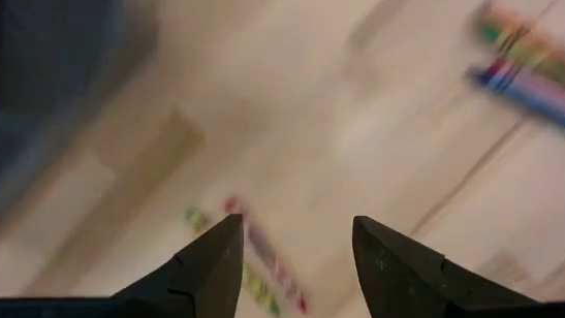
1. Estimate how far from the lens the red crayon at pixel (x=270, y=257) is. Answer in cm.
21.4
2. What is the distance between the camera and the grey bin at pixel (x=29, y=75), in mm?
179
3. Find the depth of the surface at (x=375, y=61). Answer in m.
0.199
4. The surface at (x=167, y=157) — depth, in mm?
196
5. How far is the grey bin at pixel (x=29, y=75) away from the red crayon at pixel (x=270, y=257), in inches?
6.9
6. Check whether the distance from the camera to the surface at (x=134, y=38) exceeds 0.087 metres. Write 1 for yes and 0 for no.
1
